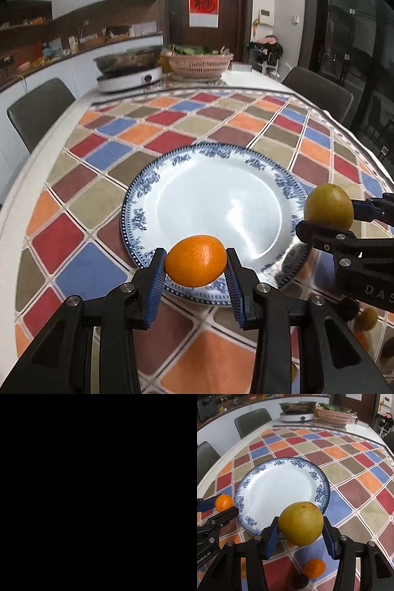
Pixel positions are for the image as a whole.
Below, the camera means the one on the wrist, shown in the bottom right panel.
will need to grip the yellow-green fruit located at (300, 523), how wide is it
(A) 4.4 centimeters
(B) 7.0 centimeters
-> A
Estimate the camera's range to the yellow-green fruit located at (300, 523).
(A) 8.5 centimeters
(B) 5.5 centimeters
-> A
